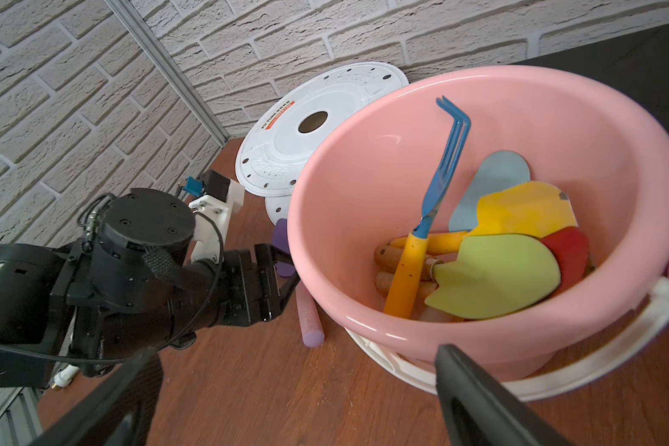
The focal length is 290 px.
Q1. The pink bucket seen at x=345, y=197, left of the hand or right of it? Tell me briefly.
A1. My answer: right.

Q2. Along the approach vector, what's the offset from the TCP to the pink bucket? No need to be exact. Tell me briefly.
A2. It's 20 centimetres.

